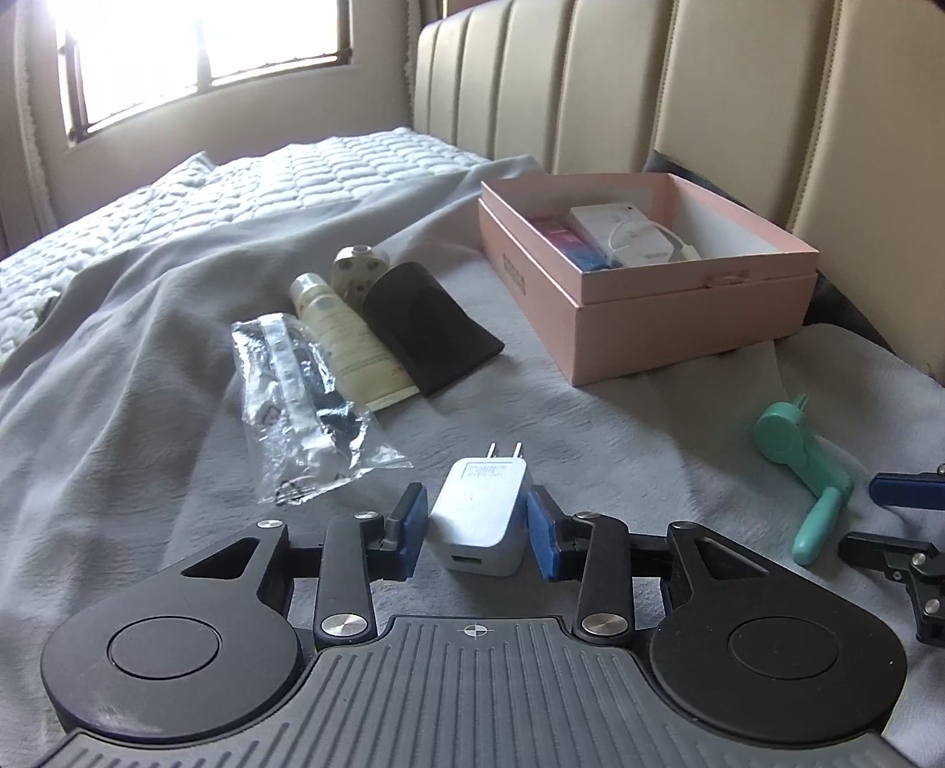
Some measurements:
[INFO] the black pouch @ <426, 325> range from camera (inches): 9.4
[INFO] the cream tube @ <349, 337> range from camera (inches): 9.8
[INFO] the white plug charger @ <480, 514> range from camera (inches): 5.3
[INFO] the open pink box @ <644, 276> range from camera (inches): 8.1
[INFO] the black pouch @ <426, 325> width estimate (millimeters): 46
